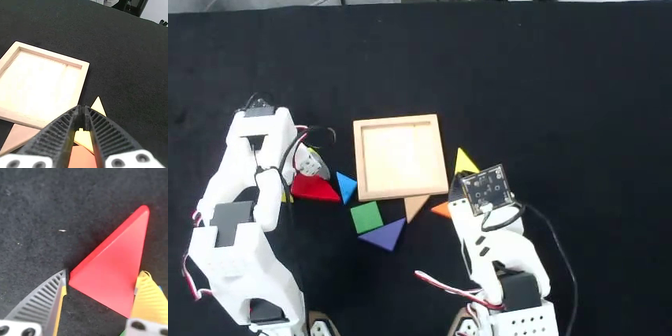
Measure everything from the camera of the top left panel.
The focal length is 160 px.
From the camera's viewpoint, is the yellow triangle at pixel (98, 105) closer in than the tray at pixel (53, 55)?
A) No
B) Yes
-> B
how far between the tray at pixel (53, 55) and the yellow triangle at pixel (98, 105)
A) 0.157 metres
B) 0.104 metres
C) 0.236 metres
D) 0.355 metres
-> B
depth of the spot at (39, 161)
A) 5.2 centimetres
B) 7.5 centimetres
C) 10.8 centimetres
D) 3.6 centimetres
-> B
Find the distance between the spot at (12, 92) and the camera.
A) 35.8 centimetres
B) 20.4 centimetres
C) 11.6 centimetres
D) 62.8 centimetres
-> B
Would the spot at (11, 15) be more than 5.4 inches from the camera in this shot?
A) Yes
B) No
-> A
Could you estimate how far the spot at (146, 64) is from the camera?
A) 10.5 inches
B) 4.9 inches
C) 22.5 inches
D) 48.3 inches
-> A
